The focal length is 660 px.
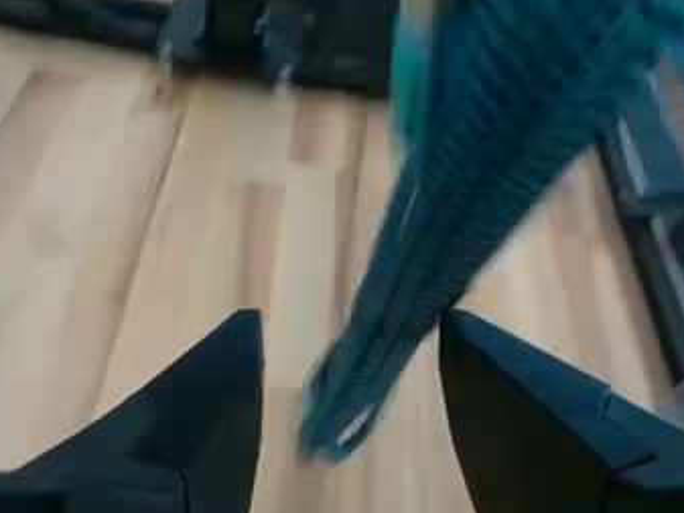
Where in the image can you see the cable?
(506, 157)

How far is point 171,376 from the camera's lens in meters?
0.075

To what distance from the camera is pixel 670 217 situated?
0.578 meters

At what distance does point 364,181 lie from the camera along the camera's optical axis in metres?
0.550

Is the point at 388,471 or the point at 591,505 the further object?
the point at 388,471

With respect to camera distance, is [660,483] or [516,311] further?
[516,311]

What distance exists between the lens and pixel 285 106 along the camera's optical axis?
58.8 cm

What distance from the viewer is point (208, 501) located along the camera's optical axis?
64 millimetres

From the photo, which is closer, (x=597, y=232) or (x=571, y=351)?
(x=571, y=351)

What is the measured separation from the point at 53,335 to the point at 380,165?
30.0 cm

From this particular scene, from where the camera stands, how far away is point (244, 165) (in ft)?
1.737

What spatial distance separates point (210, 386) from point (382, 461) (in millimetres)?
347

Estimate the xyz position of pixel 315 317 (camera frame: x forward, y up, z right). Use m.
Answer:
(0.454, -0.041, -0.019)

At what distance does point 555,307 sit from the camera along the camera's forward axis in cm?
51.2

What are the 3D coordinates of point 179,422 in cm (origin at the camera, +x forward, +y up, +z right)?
(6.6, -1.7, -1.6)

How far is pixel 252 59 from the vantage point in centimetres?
58.8

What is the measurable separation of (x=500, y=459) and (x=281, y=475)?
1.040ft
